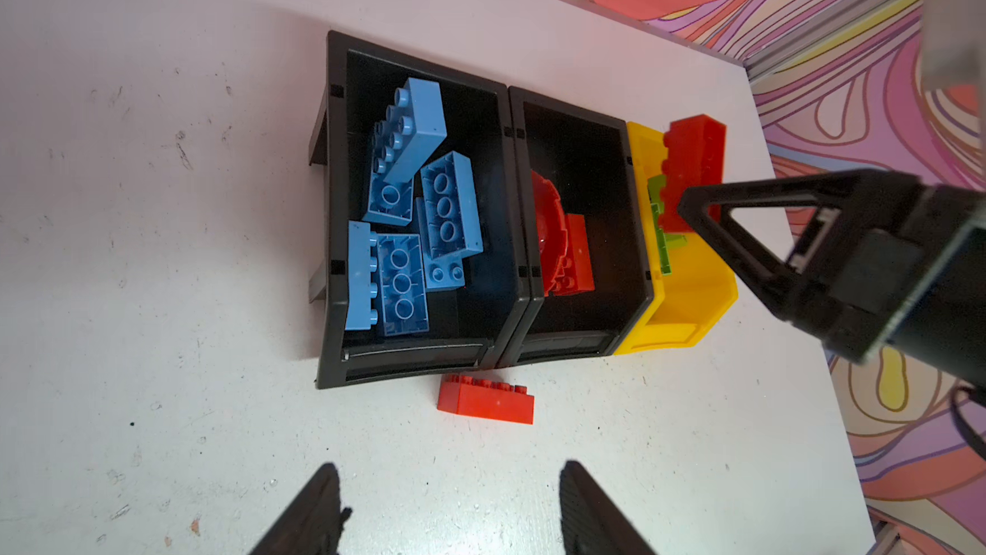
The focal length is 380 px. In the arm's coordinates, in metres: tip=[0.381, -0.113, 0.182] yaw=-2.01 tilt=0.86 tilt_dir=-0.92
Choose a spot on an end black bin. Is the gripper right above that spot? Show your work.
End black bin: pixel (475, 313)
Spot straight below the gripper: (324, 425)
Offset right in the image ≈ 0.093 m
Offset up in the image ≈ 0.068 m
Image right, in the arm's axes = (cos(yaw), sin(yaw)) = (cos(-2.01), sin(-2.01)) = (-0.425, -0.905)
Image up, in the arm's axes = (-sin(yaw), cos(yaw)) = (0.905, -0.425)
Move = offset right × image right + offset up × image up = 0.093 × (-0.425, -0.905) + 0.068 × (0.905, -0.425) = (0.022, -0.113) m
Target = tip + move = (0.381, -0.113) + (0.022, -0.113) = (0.403, -0.226) m
Distance to move = √(0.022² + (-0.113)²) = 0.115 m
Lined up (within 0.02 m)? 0.115 ≥ 0.02, so no
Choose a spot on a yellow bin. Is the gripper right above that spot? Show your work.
Yellow bin: pixel (696, 293)
Spot straight below the gripper: (324, 425)
Offset right in the image ≈ 0.345 m
Offset up in the image ≈ 0.103 m
Image right, in the arm's axes = (cos(yaw), sin(yaw)) = (cos(-2.01), sin(-2.01)) = (-0.425, -0.905)
Image up, in the arm's axes = (-sin(yaw), cos(yaw)) = (0.905, -0.425)
Move = offset right × image right + offset up × image up = 0.345 × (-0.425, -0.905) + 0.103 × (0.905, -0.425) = (-0.053, -0.356) m
Target = tip + move = (0.381, -0.113) + (-0.053, -0.356) = (0.328, -0.469) m
Distance to move = √((-0.053)² + (-0.356)²) = 0.360 m
Lined up (within 0.02 m)? 0.360 ≥ 0.02, so no
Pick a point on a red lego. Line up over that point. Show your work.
Red lego: pixel (475, 398)
Spot straight below the gripper: (324, 425)
Offset right in the image ≈ 0.097 m
Offset up in the image ≈ 0.014 m
Image right, in the arm's axes = (cos(yaw), sin(yaw)) = (cos(-2.01), sin(-2.01)) = (-0.425, -0.905)
Image up, in the arm's axes = (-sin(yaw), cos(yaw)) = (0.905, -0.425)
Move = offset right × image right + offset up × image up = 0.097 × (-0.425, -0.905) + 0.014 × (0.905, -0.425) = (-0.029, -0.094) m
Target = tip + move = (0.381, -0.113) + (-0.029, -0.094) = (0.352, -0.207) m
Distance to move = √((-0.029)² + (-0.094)²) = 0.098 m
Lined up already (within 0.02 m)? 0.098 ≥ 0.02, so no
